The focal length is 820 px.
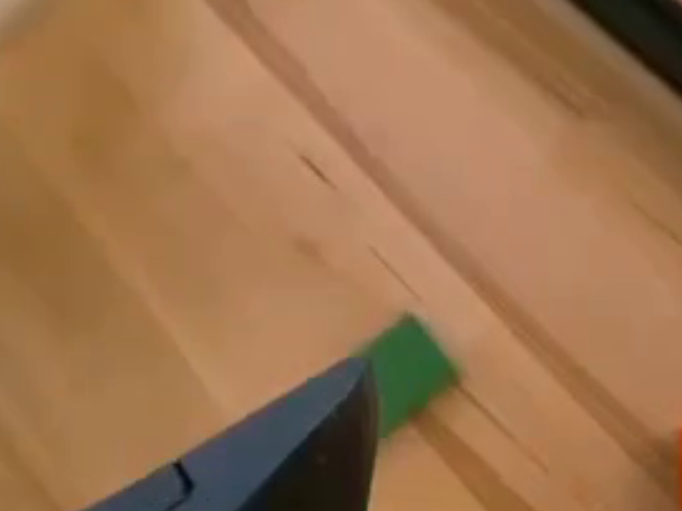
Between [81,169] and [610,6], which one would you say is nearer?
[610,6]

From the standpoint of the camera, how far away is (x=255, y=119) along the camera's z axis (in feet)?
1.041

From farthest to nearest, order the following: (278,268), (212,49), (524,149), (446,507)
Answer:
1. (212,49)
2. (278,268)
3. (524,149)
4. (446,507)

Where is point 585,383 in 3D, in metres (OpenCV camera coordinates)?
(0.077, 0.041, 0.251)

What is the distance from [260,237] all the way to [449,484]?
0.361 feet

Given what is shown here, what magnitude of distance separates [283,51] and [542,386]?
161 millimetres

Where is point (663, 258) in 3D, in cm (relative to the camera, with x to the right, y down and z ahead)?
(10.5, 0.1, 25.2)

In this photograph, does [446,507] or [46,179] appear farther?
[46,179]

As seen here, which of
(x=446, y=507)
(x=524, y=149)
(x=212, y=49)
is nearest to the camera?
(x=446, y=507)

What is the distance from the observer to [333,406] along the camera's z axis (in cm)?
9.2

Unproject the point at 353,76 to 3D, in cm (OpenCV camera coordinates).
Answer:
(0.6, -6.6, 30.8)

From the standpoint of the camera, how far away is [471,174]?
0.282 m

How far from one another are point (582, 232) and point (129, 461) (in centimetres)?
17.2

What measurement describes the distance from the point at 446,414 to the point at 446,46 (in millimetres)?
133

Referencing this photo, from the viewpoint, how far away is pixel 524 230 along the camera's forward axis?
0.888 feet

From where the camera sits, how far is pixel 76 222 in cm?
33.1

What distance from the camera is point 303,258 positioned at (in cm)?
29.6

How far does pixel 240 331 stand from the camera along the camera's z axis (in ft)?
0.974

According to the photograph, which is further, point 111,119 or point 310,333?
point 111,119

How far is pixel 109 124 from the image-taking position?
0.338 m

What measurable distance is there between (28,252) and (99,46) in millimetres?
86

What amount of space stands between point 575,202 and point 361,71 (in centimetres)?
9.6

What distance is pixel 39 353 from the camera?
321 mm
